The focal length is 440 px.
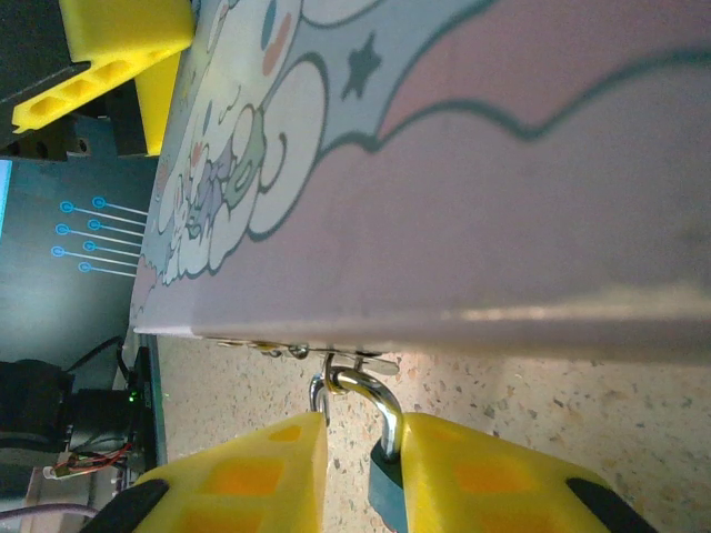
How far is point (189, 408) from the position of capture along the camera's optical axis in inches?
13.22

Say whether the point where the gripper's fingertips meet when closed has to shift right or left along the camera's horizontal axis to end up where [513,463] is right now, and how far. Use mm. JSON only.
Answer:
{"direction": "right", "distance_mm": 23}

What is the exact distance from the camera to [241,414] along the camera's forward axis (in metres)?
0.243

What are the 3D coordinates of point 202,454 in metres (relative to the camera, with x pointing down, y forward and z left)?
(0.031, 0.072, 0.026)

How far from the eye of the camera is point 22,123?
0.130 metres

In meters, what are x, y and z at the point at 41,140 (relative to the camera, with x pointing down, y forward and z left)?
(-0.052, 0.170, 0.125)

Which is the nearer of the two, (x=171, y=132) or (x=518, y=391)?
(x=518, y=391)

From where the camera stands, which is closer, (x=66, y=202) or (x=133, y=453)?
(x=133, y=453)

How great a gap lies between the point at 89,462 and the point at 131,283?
36.1 cm

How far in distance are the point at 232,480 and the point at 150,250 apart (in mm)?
80

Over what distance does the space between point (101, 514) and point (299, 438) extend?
0.031 meters

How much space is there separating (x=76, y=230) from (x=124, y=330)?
195mm

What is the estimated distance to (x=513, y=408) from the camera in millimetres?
101

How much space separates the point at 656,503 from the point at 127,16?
168 mm

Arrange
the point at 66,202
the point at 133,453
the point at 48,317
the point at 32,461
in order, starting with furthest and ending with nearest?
1. the point at 48,317
2. the point at 66,202
3. the point at 133,453
4. the point at 32,461

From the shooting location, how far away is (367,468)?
143 mm

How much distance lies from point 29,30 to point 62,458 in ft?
1.459

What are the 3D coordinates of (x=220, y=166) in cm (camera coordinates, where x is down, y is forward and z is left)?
(-1.7, 7.2, 2.3)

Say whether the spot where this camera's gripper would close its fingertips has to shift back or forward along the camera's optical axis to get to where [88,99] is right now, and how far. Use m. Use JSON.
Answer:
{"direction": "forward", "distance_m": 0.043}

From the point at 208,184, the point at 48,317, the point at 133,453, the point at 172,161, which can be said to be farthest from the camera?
the point at 48,317

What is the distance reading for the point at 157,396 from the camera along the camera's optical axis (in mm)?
448

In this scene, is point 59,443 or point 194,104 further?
point 59,443

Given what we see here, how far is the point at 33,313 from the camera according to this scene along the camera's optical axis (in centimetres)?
68.2

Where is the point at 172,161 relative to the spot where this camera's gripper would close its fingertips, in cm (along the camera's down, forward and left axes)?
(-6.6, 2.9, 5.4)

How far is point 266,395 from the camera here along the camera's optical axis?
8.66 inches

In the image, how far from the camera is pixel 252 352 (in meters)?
0.247

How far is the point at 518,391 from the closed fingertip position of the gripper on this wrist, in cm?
3.8
